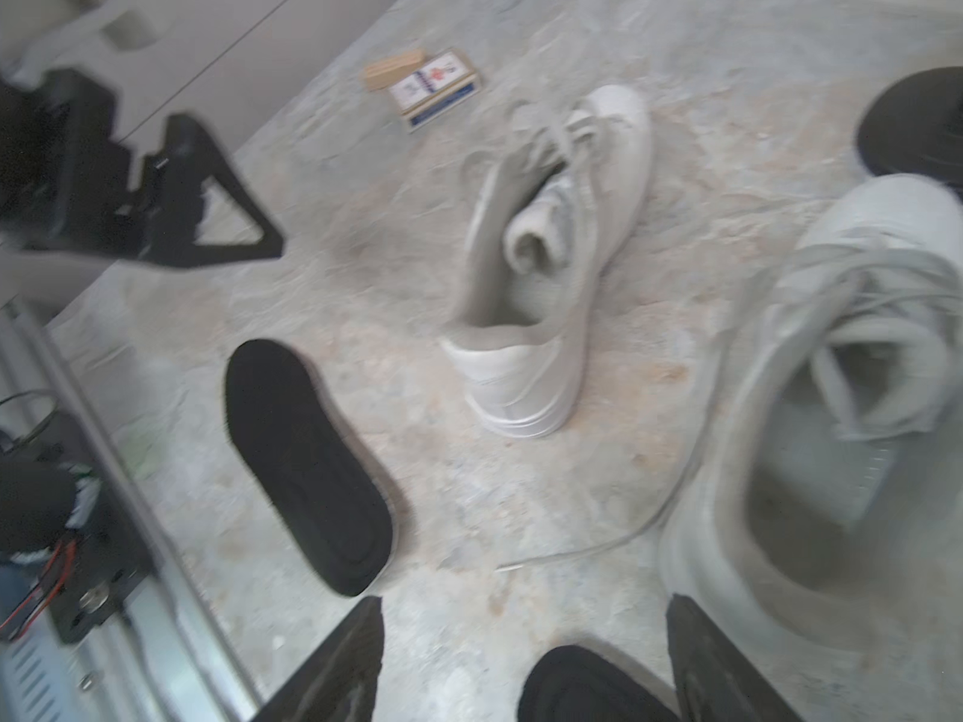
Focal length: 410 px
<question>If both were identical tools, which would look larger to this wrist camera, the black insole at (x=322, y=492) or the shoe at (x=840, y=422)?</question>
<answer>The shoe</answer>
<question>Which way would a fan aimed from the shoe at the black insole push the air, right or left as seen by the camera?</question>
<answer>Left</answer>
<question>If the camera photo were rotated 180 degrees, which side of the black insole would the shoe appear on: right or left?</question>
<answer>Left</answer>
<question>Moving straight from the camera at a steady speed, which of the black insole or the shoe would be reached later?</question>
<answer>The black insole</answer>
